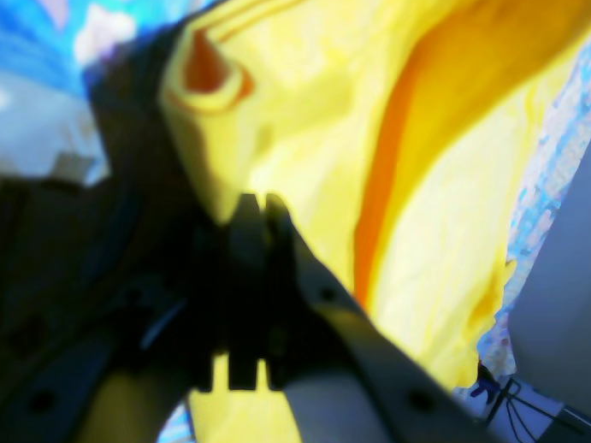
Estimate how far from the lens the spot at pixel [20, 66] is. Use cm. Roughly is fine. 7 centimeters
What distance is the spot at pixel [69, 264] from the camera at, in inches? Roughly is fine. 3 inches
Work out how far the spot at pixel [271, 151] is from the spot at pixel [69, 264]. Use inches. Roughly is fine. 2 inches
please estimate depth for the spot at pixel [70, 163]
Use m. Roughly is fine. 0.08 meters
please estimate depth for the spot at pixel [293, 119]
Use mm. 124 millimeters
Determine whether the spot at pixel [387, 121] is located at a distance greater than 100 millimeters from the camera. yes
